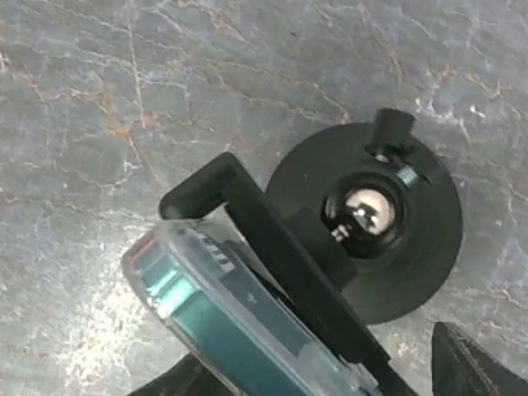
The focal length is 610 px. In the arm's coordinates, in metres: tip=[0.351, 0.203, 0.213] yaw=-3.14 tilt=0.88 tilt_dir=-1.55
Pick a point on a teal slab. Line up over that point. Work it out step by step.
Teal slab: pixel (273, 373)
Where the gripper would land: (350, 293)
Error right in the picture ≈ -0.011 m
Error up in the picture ≈ -0.001 m
Picture right, in the arm's axes = (cos(yaw), sin(yaw)) = (cos(-3.14), sin(-3.14)) = (-1.000, -0.002)
Picture up, in the arm's axes = (-sin(yaw), cos(yaw)) = (0.002, -1.000)
Move = error right × picture right + error up × picture up = -0.011 × (-1.000, -0.002) + (-0.001) × (0.002, -1.000) = (0.011, 0.001) m
Goal = tip + move = (0.351, 0.203) + (0.011, 0.001) = (0.362, 0.204) m
Length of the move = √(0.011² + 0.001²) = 0.011 m
Lined up already (within 0.02 m)? 0.011 < 0.02, so yes
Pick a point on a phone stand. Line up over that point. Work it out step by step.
Phone stand: pixel (423, 256)
Where the gripper would land: (350, 293)
Error right in the picture ≈ 0.039 m
Error up in the picture ≈ 0.020 m
Picture right, in the arm's axes = (cos(yaw), sin(yaw)) = (cos(-3.14), sin(-3.14)) = (-1.000, -0.002)
Picture up, in the arm's axes = (-sin(yaw), cos(yaw)) = (0.002, -1.000)
Move = error right × picture right + error up × picture up = 0.039 × (-1.000, -0.002) + 0.020 × (0.002, -1.000) = (-0.039, -0.020) m
Goal = tip + move = (0.351, 0.203) + (-0.039, -0.020) = (0.312, 0.183) m
Length of the move = √((-0.039)² + (-0.020)²) = 0.044 m
Lined up already (within 0.02 m)? 0.044 ≥ 0.02, so no
